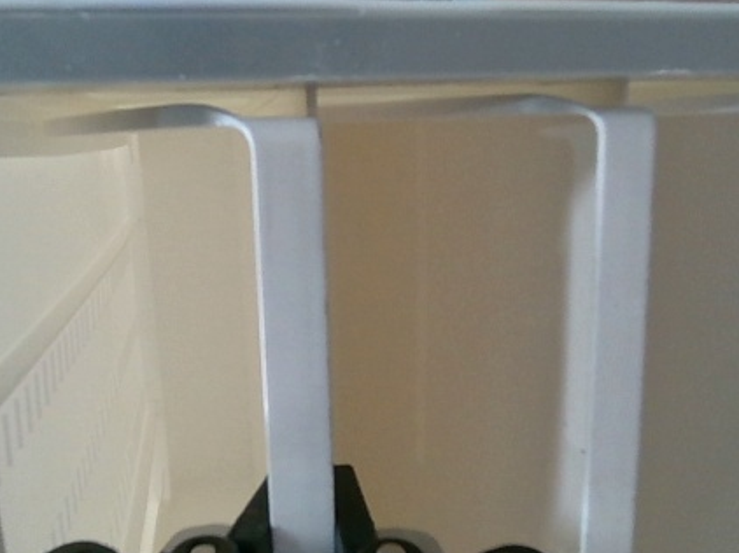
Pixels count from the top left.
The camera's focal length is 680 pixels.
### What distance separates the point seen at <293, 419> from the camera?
4.8 inches

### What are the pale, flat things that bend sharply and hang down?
bent strips, probably metal

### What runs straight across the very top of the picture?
a grey horizontal bar or edge

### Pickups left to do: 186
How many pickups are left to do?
There are 186 pickups left to do.

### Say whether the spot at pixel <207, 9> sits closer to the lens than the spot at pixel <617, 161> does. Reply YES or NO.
YES

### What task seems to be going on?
unclear, perhaps reaching into a compartment

